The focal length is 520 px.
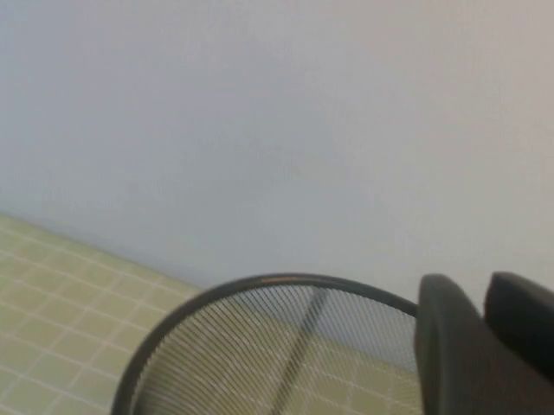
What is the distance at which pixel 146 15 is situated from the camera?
51.4cm

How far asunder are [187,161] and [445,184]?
0.27 m

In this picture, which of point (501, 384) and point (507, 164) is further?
point (507, 164)

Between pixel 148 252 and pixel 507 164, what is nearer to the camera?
pixel 507 164

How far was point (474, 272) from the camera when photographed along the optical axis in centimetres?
54.6

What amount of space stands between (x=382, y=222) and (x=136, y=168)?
28.6 centimetres

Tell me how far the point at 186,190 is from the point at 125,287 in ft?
0.54

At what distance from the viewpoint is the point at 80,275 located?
0.67m

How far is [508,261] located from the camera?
526 mm

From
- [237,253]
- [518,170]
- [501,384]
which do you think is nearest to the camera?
[501,384]

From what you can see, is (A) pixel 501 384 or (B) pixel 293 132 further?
(B) pixel 293 132

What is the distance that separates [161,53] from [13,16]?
169 mm

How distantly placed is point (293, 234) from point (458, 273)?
0.591 feet

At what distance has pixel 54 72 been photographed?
1.883 ft

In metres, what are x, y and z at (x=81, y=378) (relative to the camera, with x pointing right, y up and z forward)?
(-0.199, -0.164, 0.544)

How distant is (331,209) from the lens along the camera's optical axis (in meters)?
0.56

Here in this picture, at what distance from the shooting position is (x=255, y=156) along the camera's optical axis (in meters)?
0.56

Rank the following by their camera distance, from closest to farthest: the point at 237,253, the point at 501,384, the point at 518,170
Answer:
the point at 501,384 < the point at 518,170 < the point at 237,253

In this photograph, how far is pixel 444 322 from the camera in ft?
0.34

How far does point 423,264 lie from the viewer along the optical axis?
1.838ft

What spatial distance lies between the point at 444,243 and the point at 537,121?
5.93 inches

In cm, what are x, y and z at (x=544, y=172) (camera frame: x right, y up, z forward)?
(23.6, 4.0, 46.4)

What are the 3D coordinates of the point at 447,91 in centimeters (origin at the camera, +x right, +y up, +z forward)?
(14.8, 11.0, 45.5)
